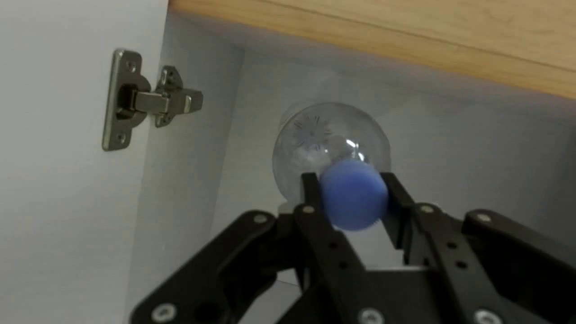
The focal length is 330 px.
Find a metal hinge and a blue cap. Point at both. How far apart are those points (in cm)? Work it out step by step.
Metal hinge: pixel (173, 100), depth ≈ 23.6 cm
Blue cap: pixel (354, 190), depth ≈ 15.3 cm
Offset in the image plane ≈ 12.7 cm
Depth offset = 23.6 - 15.3 = 8.3 cm
Distance = √(offset in the image plane² + depth offset²) = √(12.7² + 8.3²) = 15.2 cm
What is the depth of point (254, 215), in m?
0.118
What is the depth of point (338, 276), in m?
0.083
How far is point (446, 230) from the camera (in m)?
0.107
